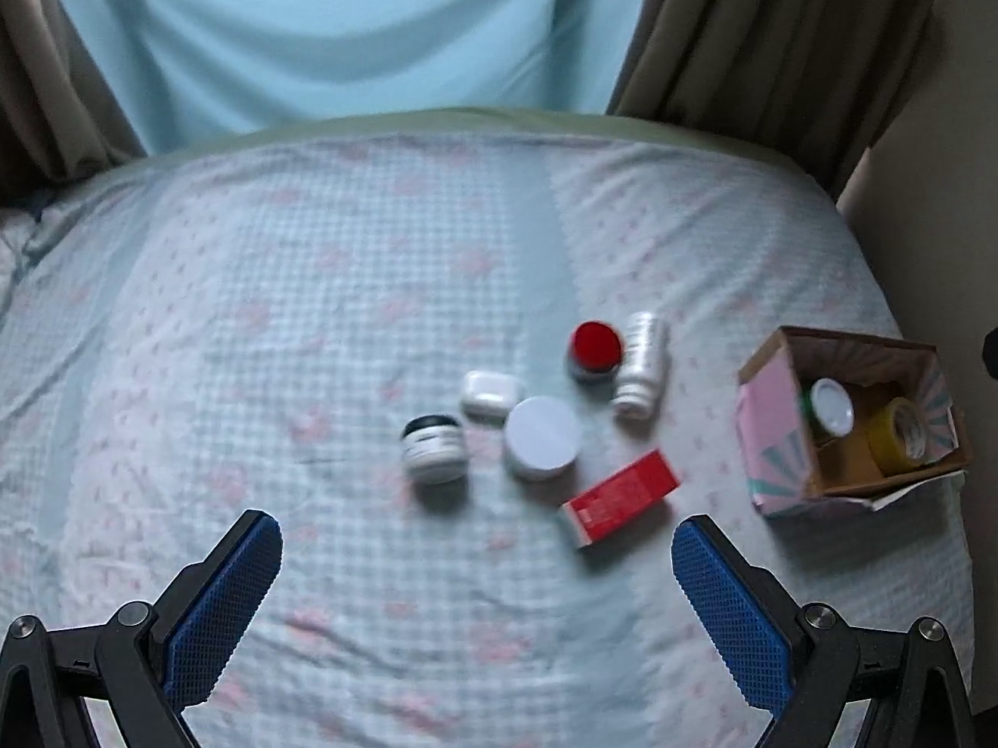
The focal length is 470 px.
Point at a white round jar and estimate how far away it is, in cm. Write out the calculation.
Location: (541, 438)
Endpoints: (542, 396), (542, 481)
Size in the image = 481 − 396 = 85 px
Physical size ≈ 7.6 cm
Depth = focal length × physical size ÷ size in the image = 470 × 7.6 ÷ 85 = 42.0 cm
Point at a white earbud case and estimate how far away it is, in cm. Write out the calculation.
Location: (492, 395)
Endpoints: (489, 419), (494, 372)
Size in the image = √((494 − 489)² + (419 − 372)²) = 47 px
Physical size ≈ 4.6 cm
Depth = focal length × physical size ÷ size in the image = 470 × 4.6 ÷ 47 = 46.0 cm
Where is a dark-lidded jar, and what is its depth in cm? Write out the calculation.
Location: (434, 449)
Endpoints: (430, 414), (438, 484)
Size in the image = √((438 − 430)² + (484 − 414)²) = 70 px
Physical size ≈ 6.0 cm
Depth = focal length × physical size ÷ size in the image = 470 × 6.0 ÷ 70 = 40.3 cm
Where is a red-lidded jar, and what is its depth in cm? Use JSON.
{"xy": [594, 350], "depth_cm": 44.5}
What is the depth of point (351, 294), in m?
0.505
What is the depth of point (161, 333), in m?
0.472
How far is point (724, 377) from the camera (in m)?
0.477
